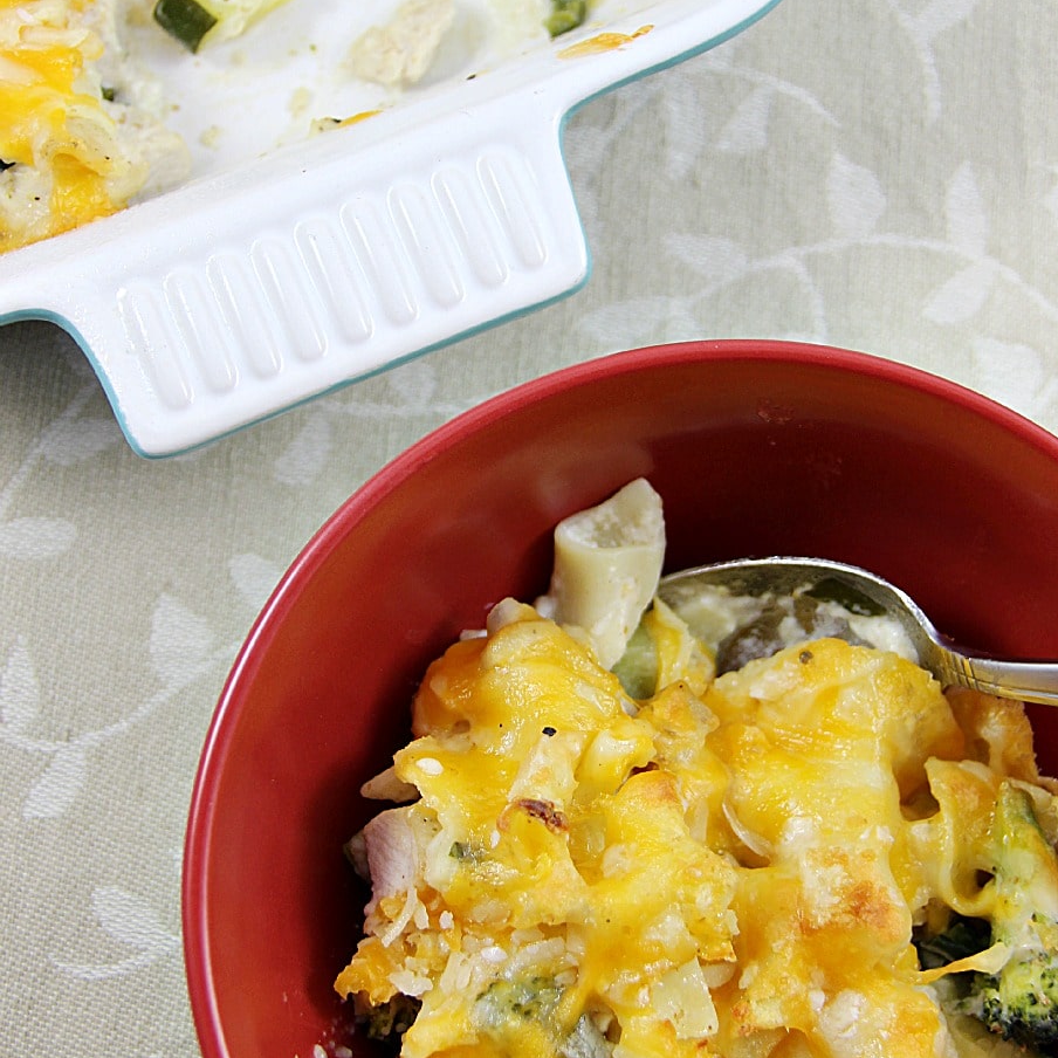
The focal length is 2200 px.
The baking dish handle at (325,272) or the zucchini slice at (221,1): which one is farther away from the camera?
the zucchini slice
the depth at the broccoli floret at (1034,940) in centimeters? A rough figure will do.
33 centimeters
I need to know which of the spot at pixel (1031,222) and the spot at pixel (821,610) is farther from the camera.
the spot at pixel (1031,222)
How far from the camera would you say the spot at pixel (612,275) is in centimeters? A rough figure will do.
41 centimeters
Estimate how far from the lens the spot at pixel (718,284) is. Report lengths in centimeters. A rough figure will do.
41 centimeters
